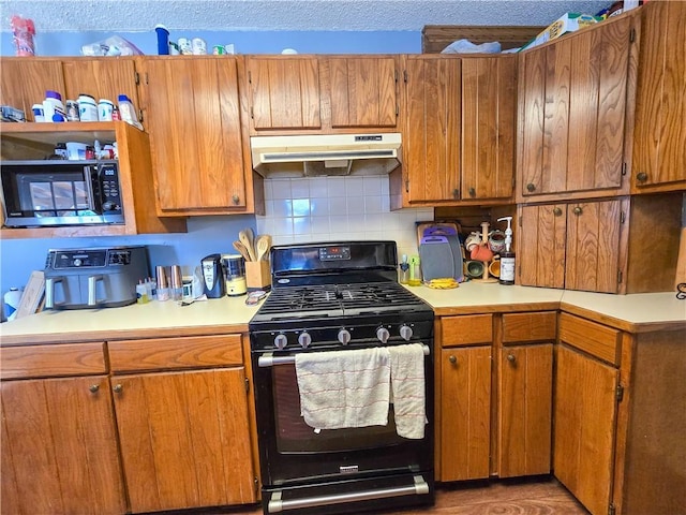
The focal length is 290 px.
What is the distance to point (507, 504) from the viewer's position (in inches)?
51.5

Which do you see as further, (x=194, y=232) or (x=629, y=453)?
(x=194, y=232)

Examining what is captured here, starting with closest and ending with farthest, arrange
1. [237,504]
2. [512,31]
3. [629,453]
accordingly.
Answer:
[629,453] → [237,504] → [512,31]

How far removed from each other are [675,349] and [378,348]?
3.43 ft

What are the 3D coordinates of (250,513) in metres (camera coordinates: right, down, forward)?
(-0.42, 1.16, 1.31)

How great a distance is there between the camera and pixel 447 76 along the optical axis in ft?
4.92

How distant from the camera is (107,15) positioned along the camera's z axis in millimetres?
1566

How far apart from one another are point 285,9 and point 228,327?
1690 mm

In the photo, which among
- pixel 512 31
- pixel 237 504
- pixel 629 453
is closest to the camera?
pixel 629 453

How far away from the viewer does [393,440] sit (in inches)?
49.3

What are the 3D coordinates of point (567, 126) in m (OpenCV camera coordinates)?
(1.08, -0.63, 1.39)

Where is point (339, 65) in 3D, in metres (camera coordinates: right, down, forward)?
(-0.02, -0.97, 1.47)

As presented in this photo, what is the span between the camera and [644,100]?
1.20 meters

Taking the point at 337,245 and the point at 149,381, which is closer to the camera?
the point at 149,381

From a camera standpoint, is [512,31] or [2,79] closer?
[2,79]

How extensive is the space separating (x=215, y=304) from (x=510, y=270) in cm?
160

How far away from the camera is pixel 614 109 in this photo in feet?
4.13

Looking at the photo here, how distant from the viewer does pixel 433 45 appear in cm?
175

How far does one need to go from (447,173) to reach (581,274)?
0.82 metres

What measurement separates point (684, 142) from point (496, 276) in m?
0.92

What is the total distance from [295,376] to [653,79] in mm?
1893

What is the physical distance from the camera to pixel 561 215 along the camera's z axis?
147 centimetres

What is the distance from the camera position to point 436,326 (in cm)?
127
